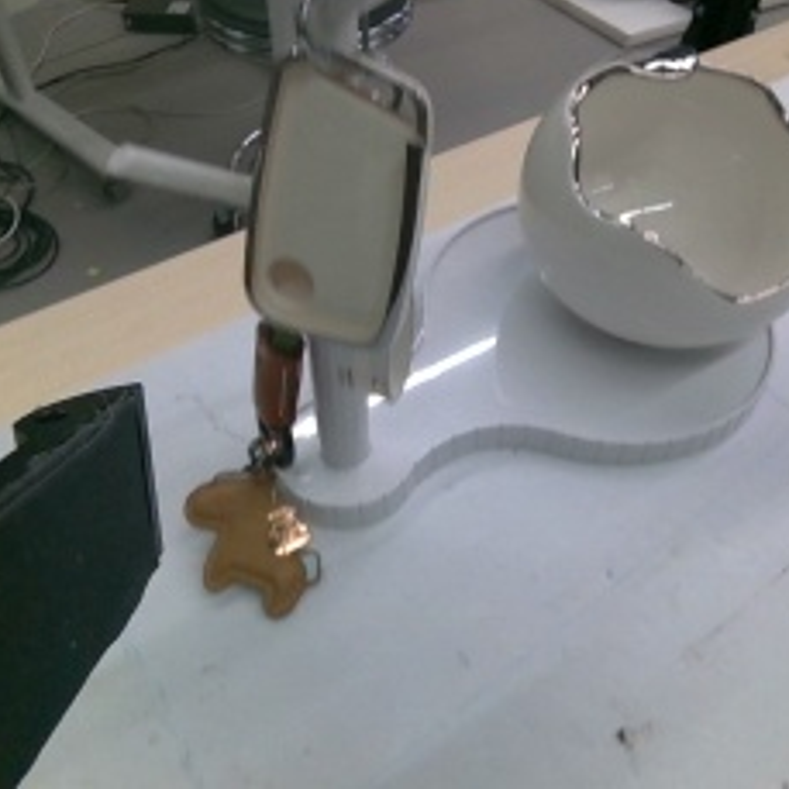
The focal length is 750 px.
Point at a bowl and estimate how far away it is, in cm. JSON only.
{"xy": [683, 187], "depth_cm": 36.3}
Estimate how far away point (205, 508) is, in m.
0.274
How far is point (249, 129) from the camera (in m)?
1.664
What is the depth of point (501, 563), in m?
0.281
